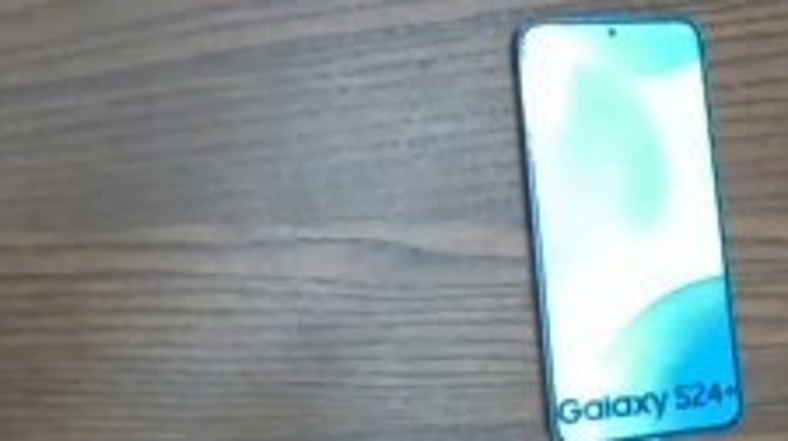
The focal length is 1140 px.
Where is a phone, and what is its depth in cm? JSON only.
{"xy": [618, 141], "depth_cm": 43.2}
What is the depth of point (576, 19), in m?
0.443
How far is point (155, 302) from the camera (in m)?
0.385
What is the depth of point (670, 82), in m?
0.441
